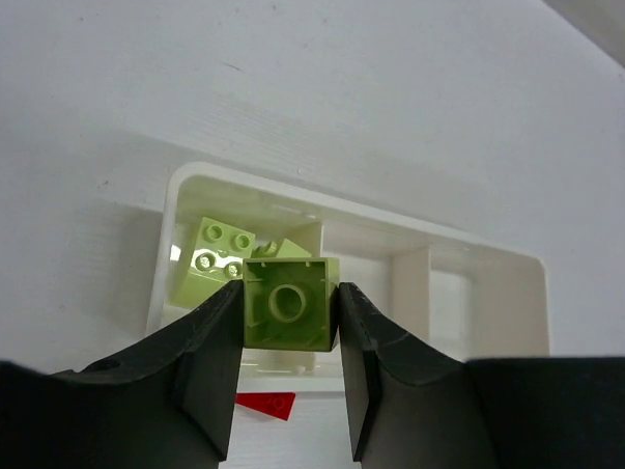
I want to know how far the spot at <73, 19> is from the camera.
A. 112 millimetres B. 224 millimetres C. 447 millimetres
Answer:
B
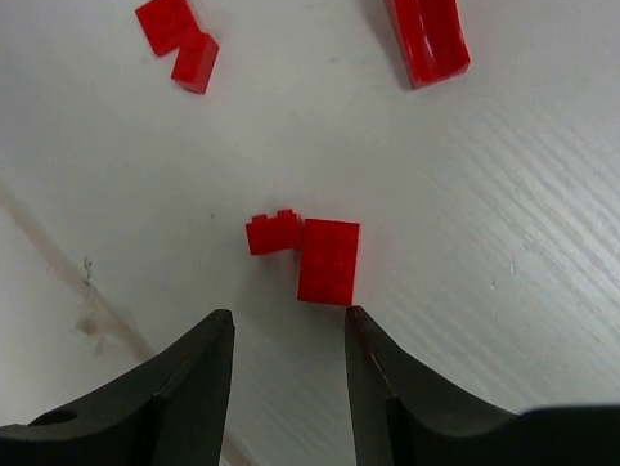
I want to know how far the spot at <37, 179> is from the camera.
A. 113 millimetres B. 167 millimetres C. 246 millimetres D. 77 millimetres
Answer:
B
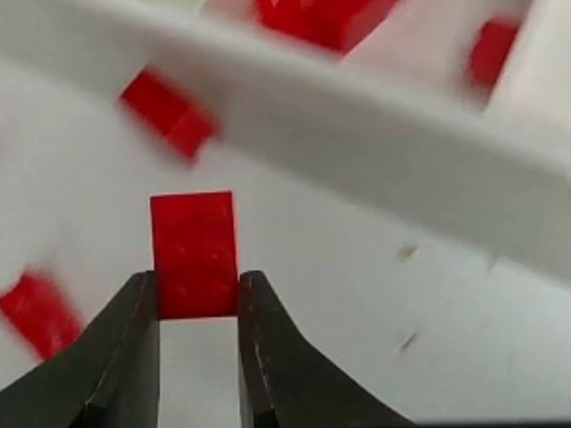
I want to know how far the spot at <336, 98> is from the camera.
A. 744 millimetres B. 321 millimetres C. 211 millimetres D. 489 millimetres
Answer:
C
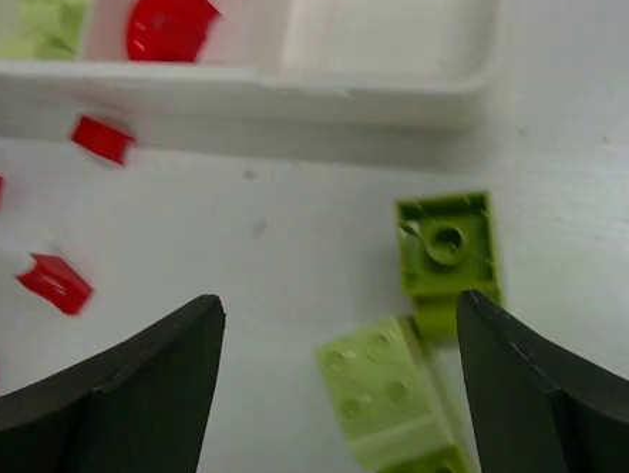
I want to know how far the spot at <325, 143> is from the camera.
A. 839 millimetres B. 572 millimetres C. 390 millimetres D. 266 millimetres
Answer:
D
